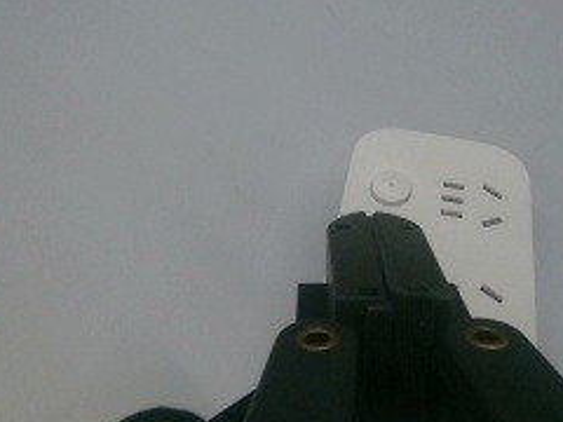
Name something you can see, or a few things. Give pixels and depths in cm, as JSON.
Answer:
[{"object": "round button", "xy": [390, 186], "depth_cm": 18.0}]

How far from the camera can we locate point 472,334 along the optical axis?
70mm

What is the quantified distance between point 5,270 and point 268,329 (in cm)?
10.3

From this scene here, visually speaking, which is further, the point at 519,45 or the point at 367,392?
the point at 519,45

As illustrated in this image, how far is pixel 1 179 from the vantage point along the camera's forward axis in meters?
0.23

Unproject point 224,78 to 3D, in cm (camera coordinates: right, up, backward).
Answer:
(-2.9, 6.7, -26.3)

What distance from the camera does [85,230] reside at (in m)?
0.21

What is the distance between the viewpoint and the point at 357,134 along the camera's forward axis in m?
0.24

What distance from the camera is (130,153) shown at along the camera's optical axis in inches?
9.21

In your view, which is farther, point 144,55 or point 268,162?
point 144,55

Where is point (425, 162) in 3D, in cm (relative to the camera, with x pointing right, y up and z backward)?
(5.4, 1.8, -18.7)

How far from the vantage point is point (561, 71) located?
0.870 feet

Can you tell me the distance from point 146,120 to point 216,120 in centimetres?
3.3

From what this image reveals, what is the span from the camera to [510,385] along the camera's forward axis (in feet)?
0.19

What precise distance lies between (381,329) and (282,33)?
24.0cm

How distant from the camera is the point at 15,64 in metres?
0.27

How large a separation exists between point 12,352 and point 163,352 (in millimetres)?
52

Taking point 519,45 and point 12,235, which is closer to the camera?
point 12,235
